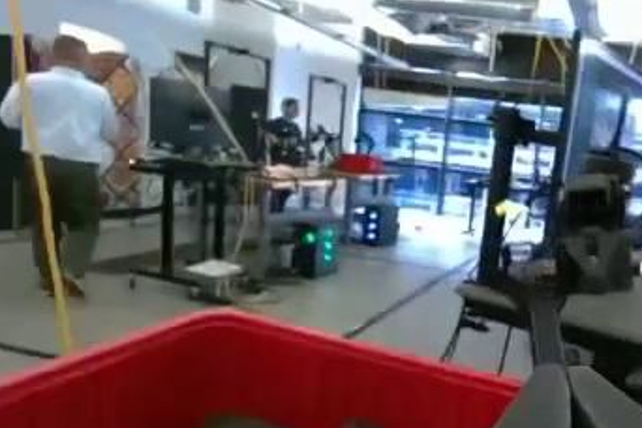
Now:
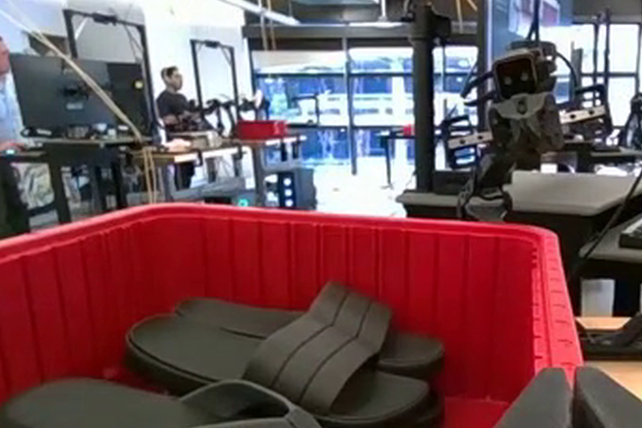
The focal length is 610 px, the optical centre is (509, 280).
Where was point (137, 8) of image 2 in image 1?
[270, 41]
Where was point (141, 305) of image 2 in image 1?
[180, 410]
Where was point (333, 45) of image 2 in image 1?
[439, 91]
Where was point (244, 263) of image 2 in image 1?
[281, 383]
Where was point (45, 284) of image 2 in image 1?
[87, 403]
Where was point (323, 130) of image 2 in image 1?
[417, 168]
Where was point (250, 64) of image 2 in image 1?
[360, 100]
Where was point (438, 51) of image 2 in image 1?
[520, 147]
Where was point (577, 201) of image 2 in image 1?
[630, 325]
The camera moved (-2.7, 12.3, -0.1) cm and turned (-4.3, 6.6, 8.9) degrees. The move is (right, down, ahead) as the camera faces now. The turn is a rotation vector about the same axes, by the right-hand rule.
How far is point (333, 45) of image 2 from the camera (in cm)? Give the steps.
Same point in image 1: (439, 91)
Lens distortion: small
With the camera's turn undone = (439, 91) rotated by (4.3, -6.6, -8.9) degrees = (330, 54)
Shift in y = 54 - 45 = 9 px, too small to triangulate
Depth by eye: about 576.2 cm
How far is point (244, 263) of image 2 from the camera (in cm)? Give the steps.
Same point in image 1: (281, 383)
Lens distortion: small
With the camera's turn undone = (281, 383) rotated by (4.3, -6.6, -8.9) degrees = (217, 381)
Shift in y = 381 - 263 = 118 px
Pixels from centre = 381 - 280 = 101 px
Depth = (focal length * move down - pixels from centre * move ahead) / shift = (610 * 12.3 - 101 * (-0.1)) / 118 = (7503 - (-10.1)) / 118 = 7513.1 / 118 = 63.7 cm
